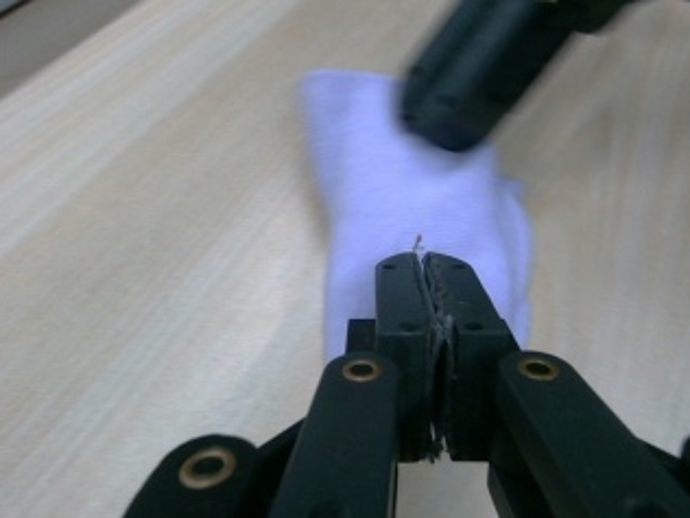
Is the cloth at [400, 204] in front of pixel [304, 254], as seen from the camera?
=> Yes
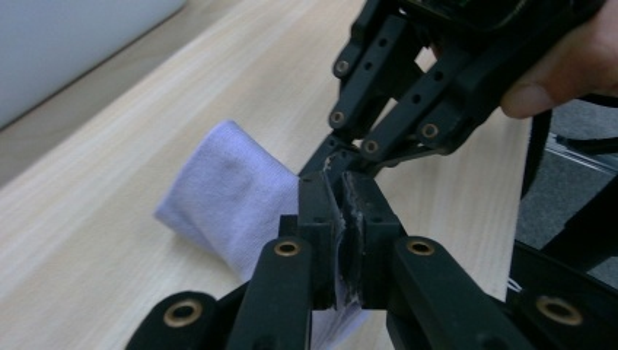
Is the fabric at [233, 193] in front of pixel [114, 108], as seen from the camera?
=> Yes
